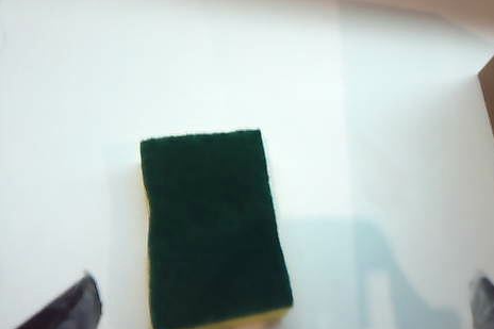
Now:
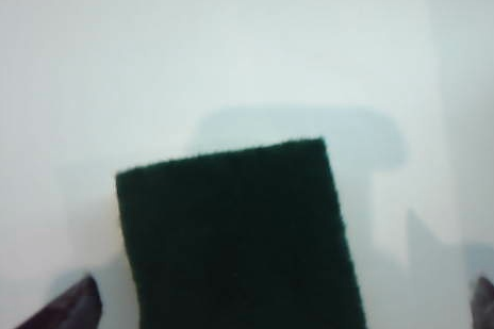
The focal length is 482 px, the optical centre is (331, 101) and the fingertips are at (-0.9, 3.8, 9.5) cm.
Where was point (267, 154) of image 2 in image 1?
[226, 136]
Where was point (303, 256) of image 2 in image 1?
[243, 191]
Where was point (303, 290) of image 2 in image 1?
[242, 209]
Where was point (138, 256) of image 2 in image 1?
[150, 186]
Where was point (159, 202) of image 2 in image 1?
[163, 157]
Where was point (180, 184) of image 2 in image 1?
[175, 149]
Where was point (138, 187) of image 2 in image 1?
[152, 149]
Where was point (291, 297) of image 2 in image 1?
[234, 213]
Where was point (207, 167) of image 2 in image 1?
[191, 141]
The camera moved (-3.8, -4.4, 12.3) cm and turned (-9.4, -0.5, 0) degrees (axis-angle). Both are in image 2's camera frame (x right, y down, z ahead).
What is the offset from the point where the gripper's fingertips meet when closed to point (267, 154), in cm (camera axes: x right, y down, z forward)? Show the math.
In image 1: (226, 136)
Lens distortion: small
With the camera's turn undone = (226, 136) rotated by (9.4, 0.5, 0) degrees = (230, 57)
Disparity in y = 57 − 154 = -97 px
Pixels from centre = 57 − 101 = -44 px
Depth = (focal length × move down − pixels from centre × move ahead) / disparity = (482 × (-4.4) − (-44) × 12.3) / (-97) = (-2120.8 − (-541.2)) / (-97) = -1579.6 / (-97) = 16.3 cm
Right of the camera = (x − centre x) × depth / focal length = (267 − 331) × 16.3 / 482 = -2.2 cm
Down from the camera = (y − centre y) × depth / focal length = (154 − 101) × 16.3 / 482 = 1.8 cm
Offset = (right, down, depth) − fingertips = (-2.2, 1.8, 16.3) − (-0.9, 3.8, 9.5) = (-1.3, -2.0, 6.8) cm
Between the fingers? no
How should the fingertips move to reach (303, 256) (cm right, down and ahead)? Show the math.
In image 1: (243, 191)
Lens distortion: small
With the camera's turn undone = (243, 191) rotated by (9.4, 0.5, 0) degrees = (249, 111)
Disparity in y = 111 − 256 = -145 px
Pixels from centre = 111 − 101 = 10 px
Depth = (focal length × move down − pixels from centre × move ahead) / disparity = (482 × (-4.4) − 10 × 12.3) / (-145) = (-2120.8 − 123) / (-145) = -2243.8 / (-145) = 15.5 cm
Right of the camera = (x − centre x) × depth / focal length = (303 − 331) × 15.5 / 482 = -0.9 cm
Down from the camera = (y − centre y) × depth / focal length = (256 − 101) × 15.5 / 482 = 5.0 cm
Offset = (right, down, depth) − fingertips = (-0.9, 5.0, 15.5) − (-0.9, 3.8, 9.5) = (0.0, 1.2, 6.0) cm
Between the fingers? no
